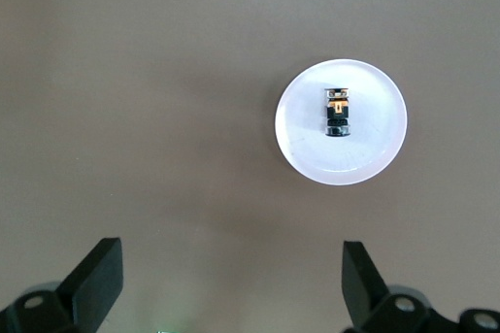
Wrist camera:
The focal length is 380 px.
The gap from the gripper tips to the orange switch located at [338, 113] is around 37 centimetres.
